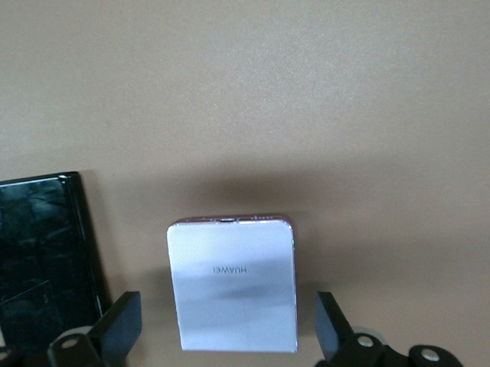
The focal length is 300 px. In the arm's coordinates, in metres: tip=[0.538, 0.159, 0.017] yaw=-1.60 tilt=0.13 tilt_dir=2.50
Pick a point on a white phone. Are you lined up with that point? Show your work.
White phone: pixel (232, 263)
Spot straight below the gripper: (231, 288)
Gap right in the image ≈ 0.001 m
Gap up in the image ≈ 0.015 m
Image right, in the arm's axes = (cos(yaw), sin(yaw)) = (cos(-1.60), sin(-1.60)) = (-0.029, -1.000)
Image up, in the arm's axes = (-sin(yaw), cos(yaw)) = (1.000, -0.029)
Move = gap right · image right + gap up · image up = 0.001 · (-0.029, -1.000) + 0.015 · (1.000, -0.029) = (0.015, -0.001) m
New position = tip + move = (0.538, 0.159) + (0.015, -0.001) = (0.553, 0.158) m
Distance to move = √(0.015² + (-0.001)²) = 0.015 m
Lined up (within 0.02 m)? 0.015 < 0.02, so yes
